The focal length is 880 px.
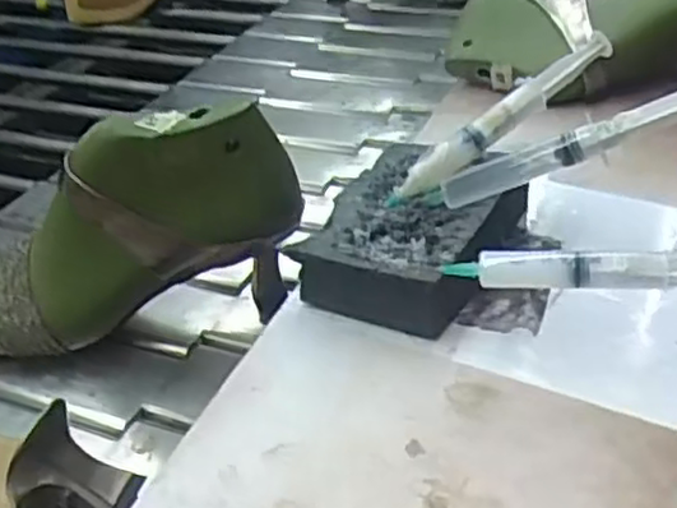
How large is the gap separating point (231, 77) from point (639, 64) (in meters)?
0.41

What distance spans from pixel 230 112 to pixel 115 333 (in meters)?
0.15

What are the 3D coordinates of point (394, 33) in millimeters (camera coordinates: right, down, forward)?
(58, -228, 912)

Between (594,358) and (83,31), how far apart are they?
780 mm

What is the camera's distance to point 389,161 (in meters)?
0.49

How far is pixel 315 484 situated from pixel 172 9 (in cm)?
82.4

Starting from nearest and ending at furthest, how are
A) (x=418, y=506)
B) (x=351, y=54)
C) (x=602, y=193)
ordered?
(x=418, y=506) → (x=602, y=193) → (x=351, y=54)

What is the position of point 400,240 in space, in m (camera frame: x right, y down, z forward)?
(0.031, -0.007, 0.438)

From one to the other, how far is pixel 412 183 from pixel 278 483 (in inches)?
7.21

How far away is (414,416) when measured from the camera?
378 millimetres

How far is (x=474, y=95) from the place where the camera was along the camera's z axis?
0.64 meters

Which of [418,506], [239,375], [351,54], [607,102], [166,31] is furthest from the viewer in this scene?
[166,31]

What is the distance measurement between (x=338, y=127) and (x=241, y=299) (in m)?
0.23

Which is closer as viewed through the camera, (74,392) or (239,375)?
(239,375)

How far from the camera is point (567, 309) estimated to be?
0.43 m

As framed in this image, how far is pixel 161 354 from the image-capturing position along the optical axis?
51.5 centimetres

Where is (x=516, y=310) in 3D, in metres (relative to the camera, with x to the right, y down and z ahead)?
(0.087, 0.028, 0.430)

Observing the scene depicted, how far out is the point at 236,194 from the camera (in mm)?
487

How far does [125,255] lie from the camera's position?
48.8 centimetres

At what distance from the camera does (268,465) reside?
0.36 meters

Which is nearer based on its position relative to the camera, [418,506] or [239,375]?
[418,506]

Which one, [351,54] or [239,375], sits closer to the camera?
[239,375]

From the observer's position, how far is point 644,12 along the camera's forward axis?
58.7 centimetres
